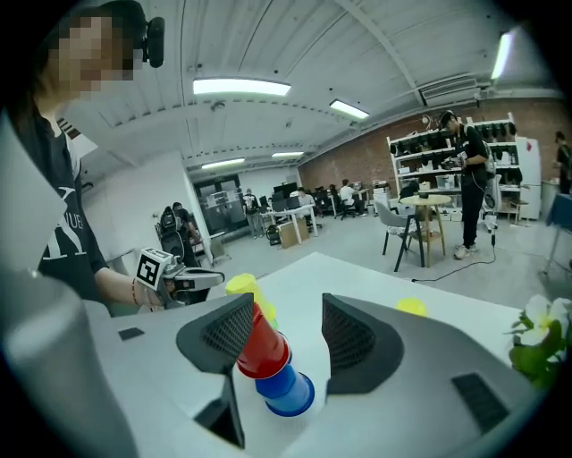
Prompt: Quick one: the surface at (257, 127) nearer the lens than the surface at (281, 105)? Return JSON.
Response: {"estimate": false}

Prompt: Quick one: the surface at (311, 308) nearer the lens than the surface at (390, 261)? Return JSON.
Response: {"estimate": true}

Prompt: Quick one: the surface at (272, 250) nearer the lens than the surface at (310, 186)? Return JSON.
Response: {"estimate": true}

